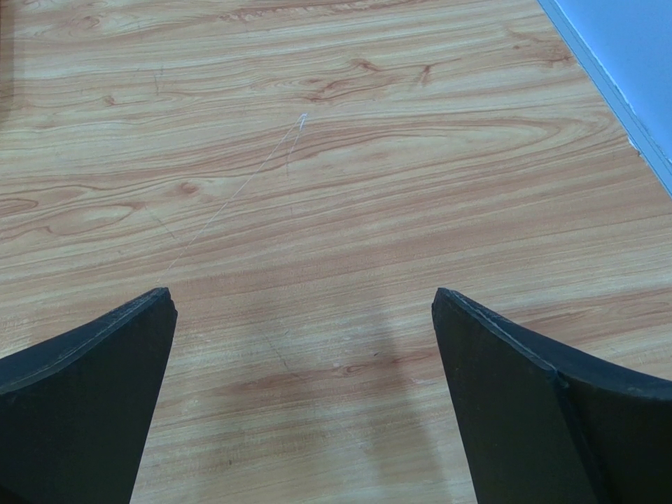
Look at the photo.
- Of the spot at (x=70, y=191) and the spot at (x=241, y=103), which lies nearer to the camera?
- the spot at (x=70, y=191)
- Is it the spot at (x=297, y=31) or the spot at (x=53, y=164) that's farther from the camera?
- the spot at (x=297, y=31)
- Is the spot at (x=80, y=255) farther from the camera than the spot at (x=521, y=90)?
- no
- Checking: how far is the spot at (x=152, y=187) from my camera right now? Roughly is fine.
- 24 cm
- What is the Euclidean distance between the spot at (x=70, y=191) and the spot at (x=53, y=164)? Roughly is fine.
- 2 cm
